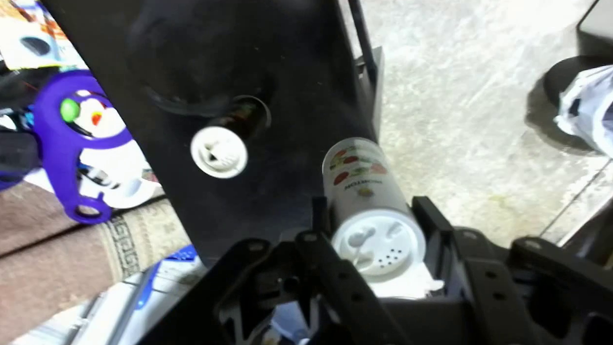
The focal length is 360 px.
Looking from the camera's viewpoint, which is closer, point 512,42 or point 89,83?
point 89,83

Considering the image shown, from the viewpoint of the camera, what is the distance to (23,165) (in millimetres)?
736

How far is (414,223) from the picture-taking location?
0.471ft

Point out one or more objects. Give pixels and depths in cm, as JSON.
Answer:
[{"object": "black stool", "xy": [295, 60], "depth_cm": 31.8}, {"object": "printed label", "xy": [361, 182], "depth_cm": 16.5}, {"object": "white cap", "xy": [218, 152], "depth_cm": 26.6}]

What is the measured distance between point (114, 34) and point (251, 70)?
0.124 m

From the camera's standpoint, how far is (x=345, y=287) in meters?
0.092

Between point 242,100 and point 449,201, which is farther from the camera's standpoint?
point 449,201

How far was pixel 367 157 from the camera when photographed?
191mm

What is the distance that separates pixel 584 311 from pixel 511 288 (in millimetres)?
29

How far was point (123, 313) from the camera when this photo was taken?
1084 millimetres

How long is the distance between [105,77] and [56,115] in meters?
0.525

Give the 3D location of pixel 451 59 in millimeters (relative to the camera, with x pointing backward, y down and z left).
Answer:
(-967, -304, -389)

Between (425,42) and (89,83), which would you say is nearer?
(89,83)

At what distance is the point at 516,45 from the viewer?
0.940 meters

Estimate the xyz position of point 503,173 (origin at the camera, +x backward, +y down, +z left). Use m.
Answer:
(-1.146, 0.002, -0.628)

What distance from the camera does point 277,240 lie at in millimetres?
415

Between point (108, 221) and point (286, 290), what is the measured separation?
40.81 inches

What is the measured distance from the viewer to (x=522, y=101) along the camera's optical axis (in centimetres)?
101.8
